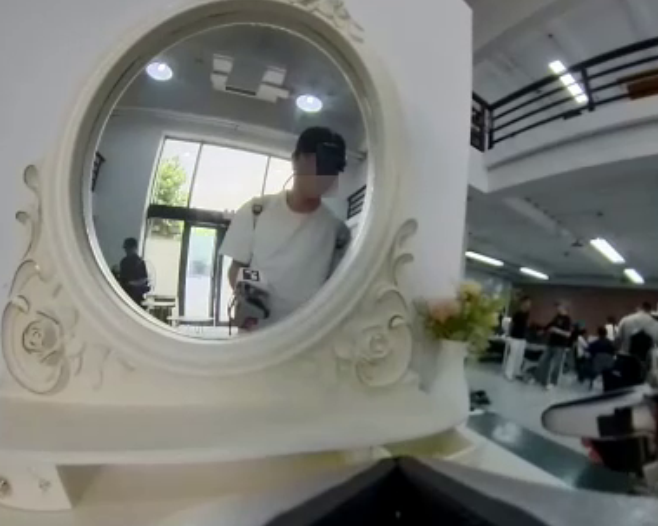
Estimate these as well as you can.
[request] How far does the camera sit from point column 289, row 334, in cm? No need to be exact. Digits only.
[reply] 39
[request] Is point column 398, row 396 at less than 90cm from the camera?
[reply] Yes
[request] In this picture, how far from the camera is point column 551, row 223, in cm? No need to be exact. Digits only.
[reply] 318
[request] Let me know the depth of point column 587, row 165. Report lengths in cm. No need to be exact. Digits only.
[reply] 163
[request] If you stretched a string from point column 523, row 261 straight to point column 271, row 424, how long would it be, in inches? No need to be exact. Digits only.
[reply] 223
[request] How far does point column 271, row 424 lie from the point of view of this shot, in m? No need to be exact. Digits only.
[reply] 0.32
